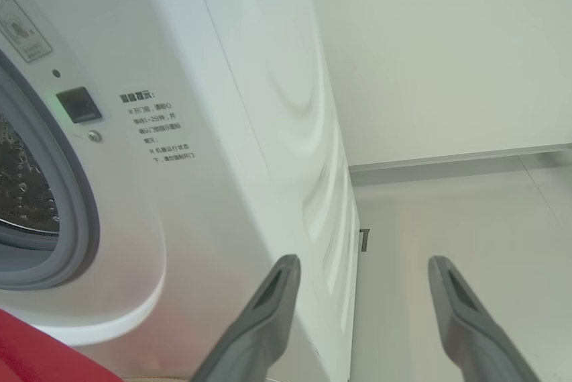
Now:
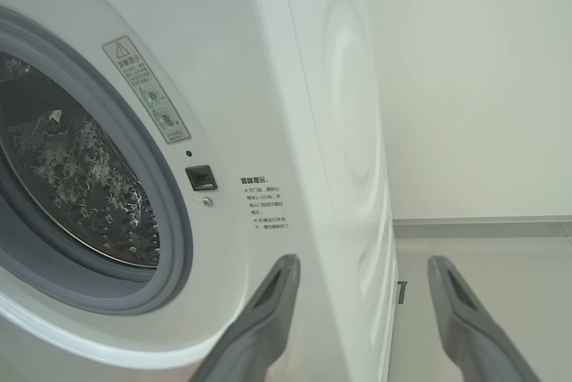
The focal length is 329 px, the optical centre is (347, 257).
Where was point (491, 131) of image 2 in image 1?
[444, 58]
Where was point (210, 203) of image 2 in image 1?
[98, 137]
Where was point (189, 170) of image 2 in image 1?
[62, 97]
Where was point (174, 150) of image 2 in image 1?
[37, 70]
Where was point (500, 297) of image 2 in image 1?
[462, 236]
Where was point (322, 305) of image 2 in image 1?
[256, 251]
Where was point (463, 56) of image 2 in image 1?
out of view
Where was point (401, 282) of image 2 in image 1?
[363, 230]
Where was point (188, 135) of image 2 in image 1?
[49, 49]
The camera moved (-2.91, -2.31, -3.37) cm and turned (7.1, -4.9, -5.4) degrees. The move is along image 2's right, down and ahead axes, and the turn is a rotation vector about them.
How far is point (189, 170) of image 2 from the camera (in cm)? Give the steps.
In image 1: (62, 97)
Lens distortion: too large to triangulate
Depth by eye: about 27.6 cm
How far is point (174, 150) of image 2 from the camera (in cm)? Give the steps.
In image 1: (37, 70)
Lens distortion: too large to triangulate
Depth by eye: about 27.0 cm
